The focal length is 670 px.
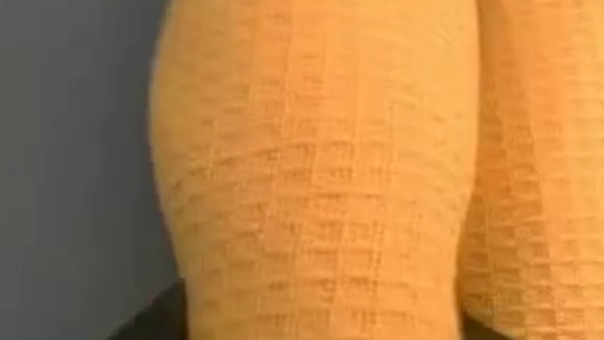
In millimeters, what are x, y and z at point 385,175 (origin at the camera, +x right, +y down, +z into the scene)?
(10, 1, 84)

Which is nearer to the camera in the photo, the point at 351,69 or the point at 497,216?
the point at 351,69

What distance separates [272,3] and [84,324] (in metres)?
0.057

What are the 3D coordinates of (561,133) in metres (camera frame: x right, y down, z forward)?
(0.044, -0.006, 0.120)

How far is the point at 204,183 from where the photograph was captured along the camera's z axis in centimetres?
8.4

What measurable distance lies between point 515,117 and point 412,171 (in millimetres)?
40

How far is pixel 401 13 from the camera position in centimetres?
9.6

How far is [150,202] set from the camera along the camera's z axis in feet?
0.384

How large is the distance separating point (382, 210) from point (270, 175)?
0.014m

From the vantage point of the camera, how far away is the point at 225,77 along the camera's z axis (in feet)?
0.284

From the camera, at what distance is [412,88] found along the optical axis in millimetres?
91

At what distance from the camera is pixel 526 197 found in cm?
11.4

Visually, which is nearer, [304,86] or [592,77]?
[304,86]

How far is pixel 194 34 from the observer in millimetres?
91

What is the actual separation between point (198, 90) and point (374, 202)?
0.088 feet

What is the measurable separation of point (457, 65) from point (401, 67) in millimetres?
12

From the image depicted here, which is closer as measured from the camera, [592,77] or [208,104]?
[208,104]

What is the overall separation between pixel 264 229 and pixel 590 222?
2.48 inches

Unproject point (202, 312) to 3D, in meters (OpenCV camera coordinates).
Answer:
(-0.012, 0.017, 0.080)

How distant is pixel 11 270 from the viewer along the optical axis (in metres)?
0.103

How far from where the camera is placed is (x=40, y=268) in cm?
10.5
